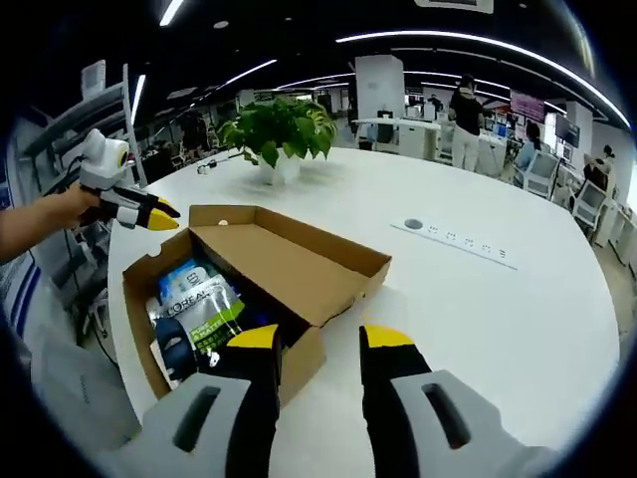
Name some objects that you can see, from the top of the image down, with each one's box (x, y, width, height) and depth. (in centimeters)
green potted plant: [220, 99, 116, 86], 54.8 cm
open cardboard box: [123, 205, 268, 200], 25.2 cm
white power strip: [391, 219, 127, 52], 38.9 cm
blue plastic packet: [158, 258, 60, 47], 28.0 cm
silver green pouch: [147, 274, 98, 80], 20.2 cm

